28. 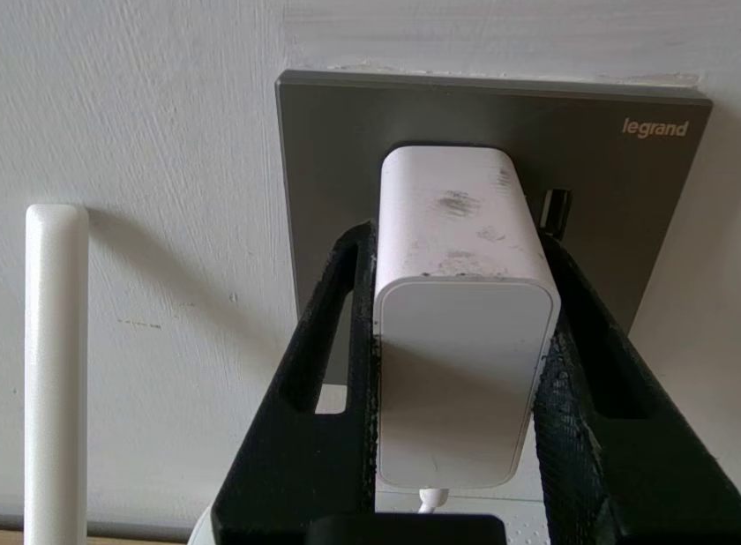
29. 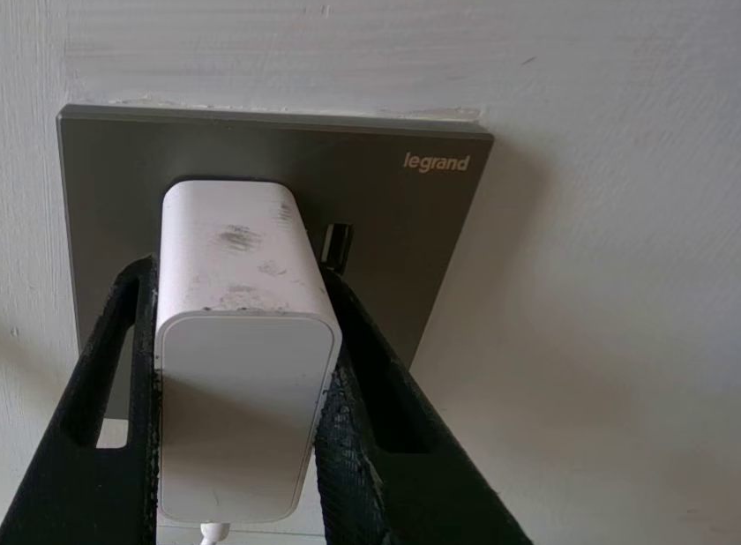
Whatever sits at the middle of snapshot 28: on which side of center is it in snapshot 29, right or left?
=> left
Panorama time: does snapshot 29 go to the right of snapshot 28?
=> yes
